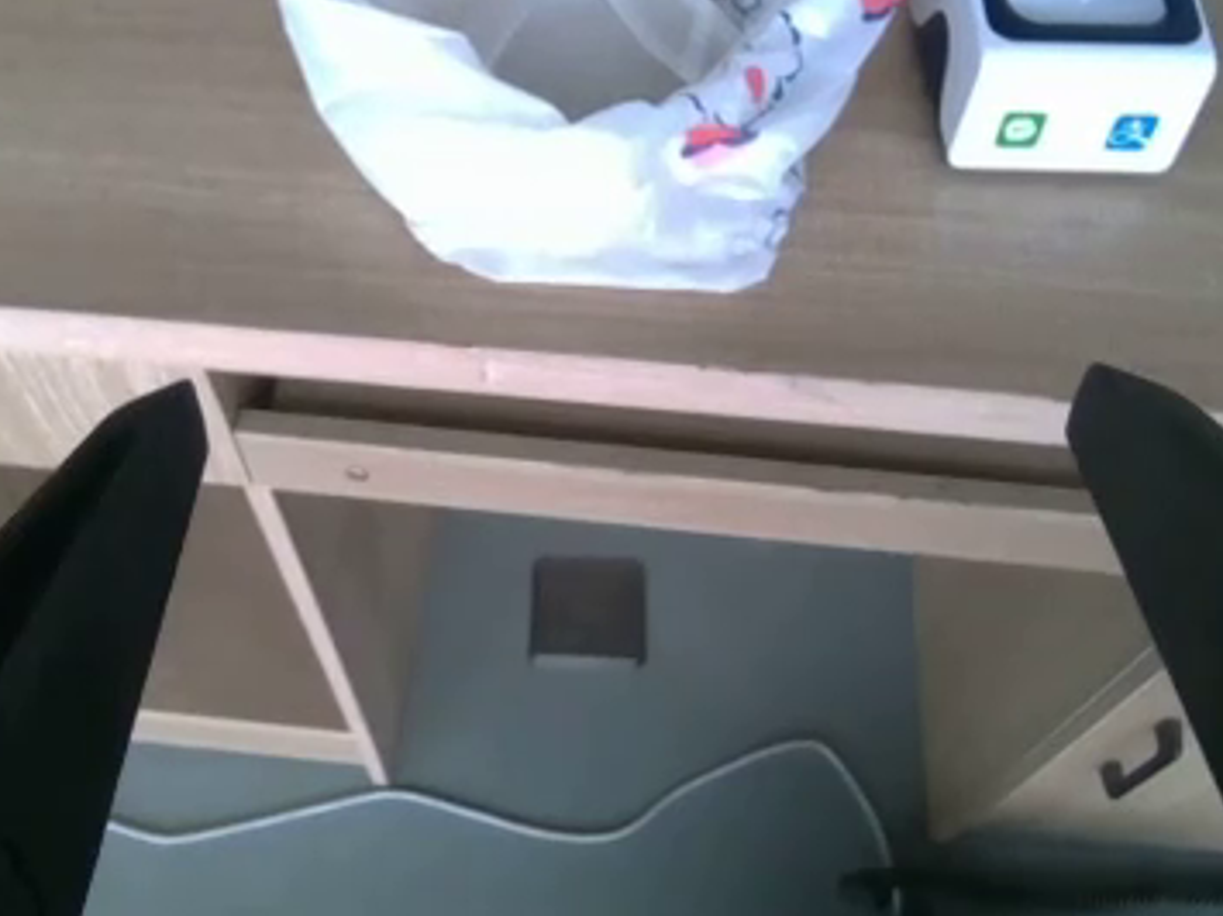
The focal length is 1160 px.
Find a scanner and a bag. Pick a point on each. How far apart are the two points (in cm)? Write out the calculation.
Scanner: pixel (1080, 29), depth ≈ 44.2 cm
Bag: pixel (580, 46), depth ≈ 51.4 cm
Difference across the image ≈ 19.1 cm
Depth difference = 51.4 − 44.2 = 7.2 cm
Distance = √(difference across the image² + depth difference²) = √(19.1² + 7.2²) = 20.4 cm
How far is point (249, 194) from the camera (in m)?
0.47
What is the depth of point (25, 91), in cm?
50.6
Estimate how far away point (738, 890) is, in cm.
100.4
